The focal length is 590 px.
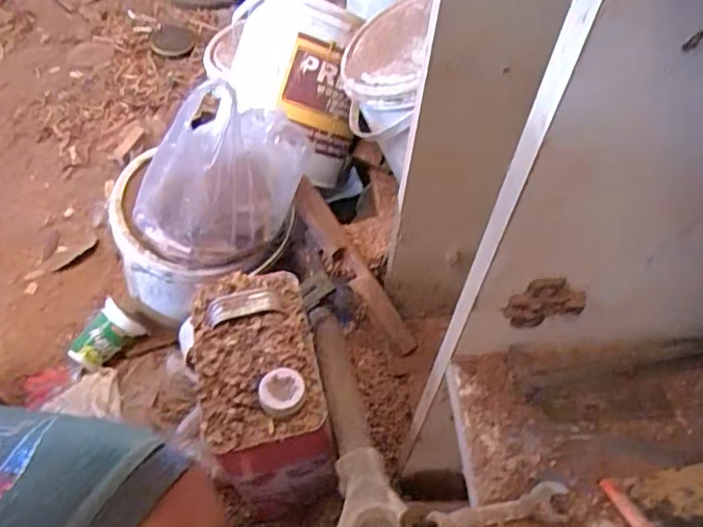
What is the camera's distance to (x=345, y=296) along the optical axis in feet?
2.26

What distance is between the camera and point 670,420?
0.39 m

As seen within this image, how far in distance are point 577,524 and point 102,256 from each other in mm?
828

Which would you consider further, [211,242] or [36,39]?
[36,39]

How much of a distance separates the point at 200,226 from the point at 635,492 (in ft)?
1.51

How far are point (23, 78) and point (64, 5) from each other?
0.34 meters

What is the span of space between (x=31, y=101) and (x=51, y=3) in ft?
1.50

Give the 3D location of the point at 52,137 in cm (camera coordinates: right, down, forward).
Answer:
(-58.1, -24.4, 114.5)

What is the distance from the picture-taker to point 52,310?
88.9 centimetres

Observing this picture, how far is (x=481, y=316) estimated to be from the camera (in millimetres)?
364

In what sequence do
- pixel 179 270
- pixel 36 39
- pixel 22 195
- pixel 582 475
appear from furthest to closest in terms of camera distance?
pixel 36 39 > pixel 22 195 > pixel 179 270 > pixel 582 475

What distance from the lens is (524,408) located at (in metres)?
0.39

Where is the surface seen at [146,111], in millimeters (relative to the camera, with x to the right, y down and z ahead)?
(-416, -307, 1194)

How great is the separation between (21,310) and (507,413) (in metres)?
0.79

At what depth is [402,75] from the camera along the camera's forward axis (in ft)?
1.90

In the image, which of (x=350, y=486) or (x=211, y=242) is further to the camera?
(x=211, y=242)

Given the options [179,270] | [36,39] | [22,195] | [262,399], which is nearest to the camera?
[262,399]

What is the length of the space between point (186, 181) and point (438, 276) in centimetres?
29.9

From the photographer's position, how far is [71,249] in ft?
3.19

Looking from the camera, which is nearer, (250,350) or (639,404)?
(639,404)

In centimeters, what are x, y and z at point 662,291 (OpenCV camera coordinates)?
(18.1, 1.6, 34.1)

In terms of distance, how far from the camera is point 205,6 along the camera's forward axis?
1496 mm

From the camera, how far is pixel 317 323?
70.0 cm
